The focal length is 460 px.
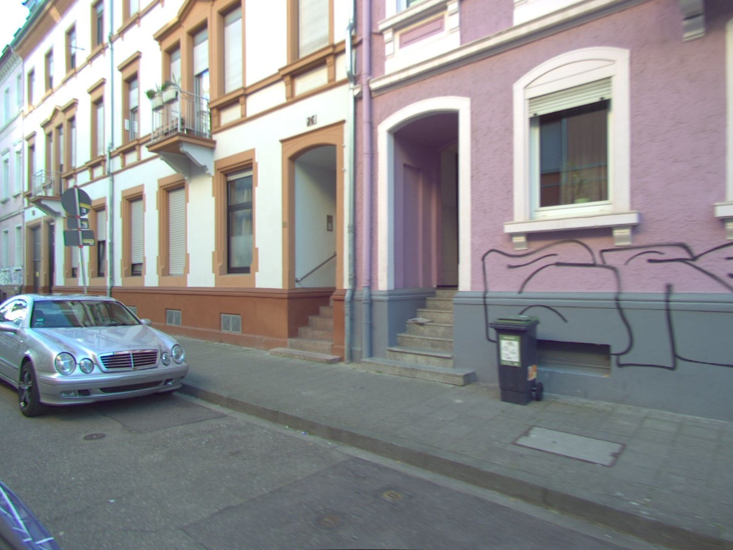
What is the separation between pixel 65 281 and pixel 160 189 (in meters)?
8.03

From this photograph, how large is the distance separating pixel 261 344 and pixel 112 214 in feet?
27.4

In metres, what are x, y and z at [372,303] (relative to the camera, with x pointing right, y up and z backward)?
(0.10, -0.43, -7.16)

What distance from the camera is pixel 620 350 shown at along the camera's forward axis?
4912mm

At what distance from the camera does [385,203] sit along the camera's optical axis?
7.11 meters

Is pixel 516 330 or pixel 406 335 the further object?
pixel 406 335

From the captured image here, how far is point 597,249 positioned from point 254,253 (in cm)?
690

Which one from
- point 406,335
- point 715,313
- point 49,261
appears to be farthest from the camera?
point 49,261

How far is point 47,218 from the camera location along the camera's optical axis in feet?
61.6

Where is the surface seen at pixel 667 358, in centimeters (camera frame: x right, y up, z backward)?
(304, -82, -460)

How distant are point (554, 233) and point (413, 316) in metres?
2.75

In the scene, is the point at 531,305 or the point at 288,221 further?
the point at 288,221

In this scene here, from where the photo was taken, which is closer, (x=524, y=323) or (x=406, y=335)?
(x=524, y=323)

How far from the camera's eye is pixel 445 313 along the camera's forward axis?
7.18m

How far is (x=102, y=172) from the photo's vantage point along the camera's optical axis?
14843mm

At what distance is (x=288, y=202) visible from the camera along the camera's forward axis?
28.3ft

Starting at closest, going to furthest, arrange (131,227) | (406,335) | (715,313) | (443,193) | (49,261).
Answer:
1. (715,313)
2. (406,335)
3. (443,193)
4. (131,227)
5. (49,261)

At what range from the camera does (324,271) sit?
30.7 ft

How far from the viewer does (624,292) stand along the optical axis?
4.88 meters

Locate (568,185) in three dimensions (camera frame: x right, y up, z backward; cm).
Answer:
(302, 130, -682)

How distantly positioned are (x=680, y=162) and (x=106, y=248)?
49.8 feet

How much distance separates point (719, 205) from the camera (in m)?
4.36

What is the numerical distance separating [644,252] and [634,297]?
0.48m
